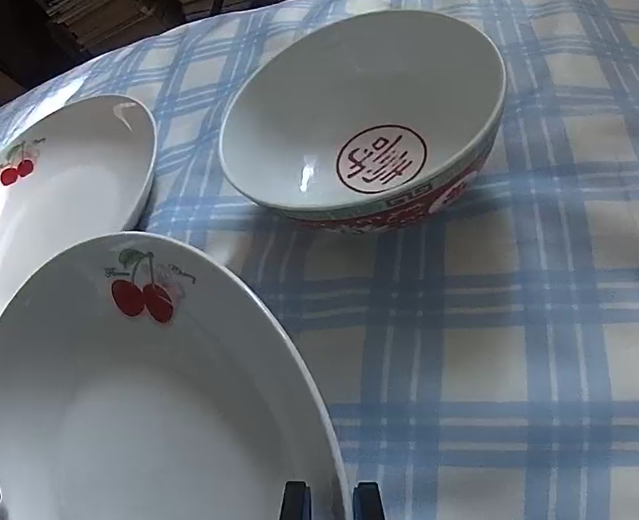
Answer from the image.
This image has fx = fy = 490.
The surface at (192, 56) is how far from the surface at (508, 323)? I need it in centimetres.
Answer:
28.3 cm.
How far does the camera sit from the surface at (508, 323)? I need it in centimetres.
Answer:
16.6 cm.
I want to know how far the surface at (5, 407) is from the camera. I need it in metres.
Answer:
0.176 m.
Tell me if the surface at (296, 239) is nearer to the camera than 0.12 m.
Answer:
No.
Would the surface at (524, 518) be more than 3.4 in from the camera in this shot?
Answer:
Yes.
